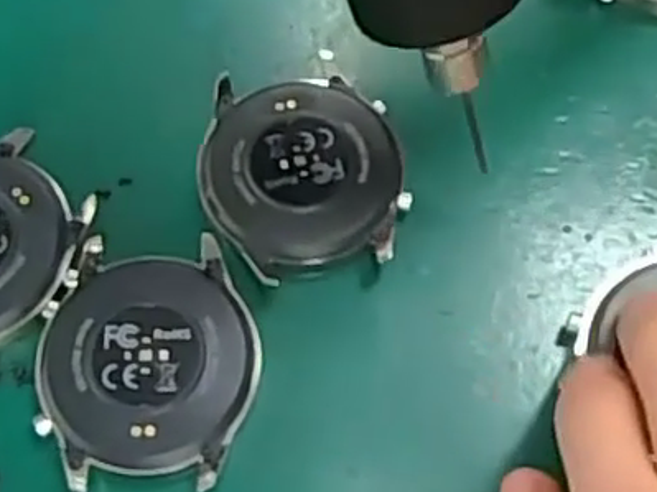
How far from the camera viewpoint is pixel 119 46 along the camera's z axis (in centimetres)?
25.5

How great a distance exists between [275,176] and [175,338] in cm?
4.3

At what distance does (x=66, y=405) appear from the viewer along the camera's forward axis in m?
0.206

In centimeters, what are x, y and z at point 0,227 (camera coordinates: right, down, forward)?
(-7.1, -0.4, 22.0)

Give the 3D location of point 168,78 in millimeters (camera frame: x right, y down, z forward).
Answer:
(-40, -41, 249)

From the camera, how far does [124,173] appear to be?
0.777 ft

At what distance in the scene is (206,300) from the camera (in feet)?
0.702

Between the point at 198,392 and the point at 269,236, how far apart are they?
3.8 cm

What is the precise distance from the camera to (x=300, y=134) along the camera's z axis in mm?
230

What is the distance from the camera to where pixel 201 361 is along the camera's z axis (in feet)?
0.684

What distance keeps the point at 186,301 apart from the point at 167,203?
0.029 meters

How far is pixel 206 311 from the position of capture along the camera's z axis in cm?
21.3

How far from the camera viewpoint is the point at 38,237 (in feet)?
0.722

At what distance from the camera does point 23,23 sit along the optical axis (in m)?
0.256

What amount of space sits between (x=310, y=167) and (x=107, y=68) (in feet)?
0.206

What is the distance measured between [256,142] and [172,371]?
0.055 meters

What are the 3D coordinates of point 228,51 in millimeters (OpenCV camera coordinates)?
(-25, -49, 253)

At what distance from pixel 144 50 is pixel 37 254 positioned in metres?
0.065
